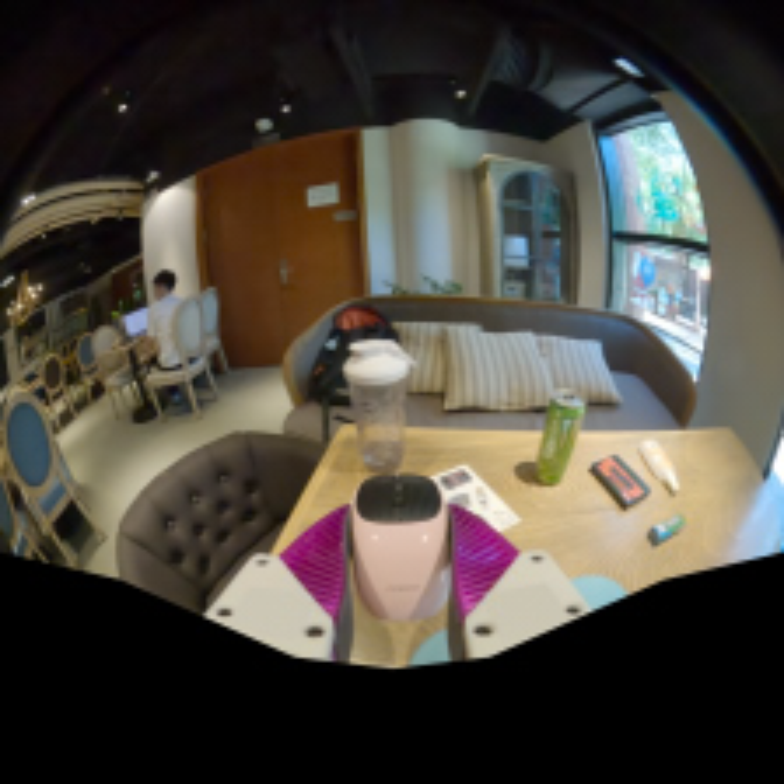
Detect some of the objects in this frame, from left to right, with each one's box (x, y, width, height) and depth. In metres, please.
1. brown tufted leather armchair: [116, 434, 206, 178]; 0.647 m
2. blue upholstered chair: [200, 287, 31, 84]; 2.630 m
3. gray sofa: [284, 298, 412, 143]; 1.429 m
4. black backpack: [308, 304, 91, 102]; 1.201 m
5. white printed paper: [308, 182, 32, 24]; 2.553 m
6. clear shaker bottle: [343, 340, 70, 132]; 0.420 m
7. striped pillow: [392, 322, 56, 70]; 1.396 m
8. white printed paper: [430, 466, 92, 66]; 0.469 m
9. striped pillow: [444, 329, 109, 81]; 1.183 m
10. green beverage can: [536, 388, 48, 98]; 0.389 m
11. striped pillow: [536, 336, 87, 66]; 1.145 m
12. black and red box: [592, 455, 59, 53]; 0.415 m

